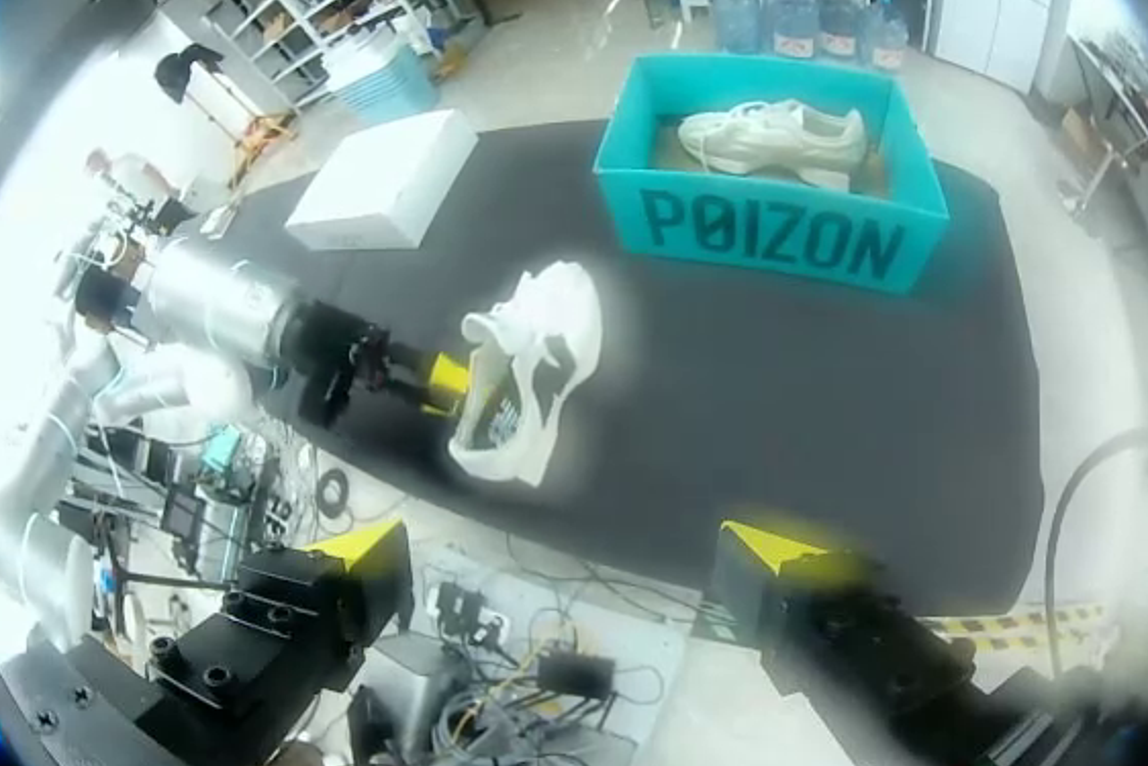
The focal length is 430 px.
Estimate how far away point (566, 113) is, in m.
1.936
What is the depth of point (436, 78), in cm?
258.3
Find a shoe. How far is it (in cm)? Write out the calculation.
Position in the image: (538, 338)
Opposite edges: (515, 479), (538, 274)
Apparent size = sqrt((538 - 515)^2 + (479 - 274)^2) = 206 px
Physical size ≈ 24.7 cm
Distance = focal length * physical size / apparent size = 430 * 24.7 / 206 = 51.6 cm
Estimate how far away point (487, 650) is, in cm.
102.3
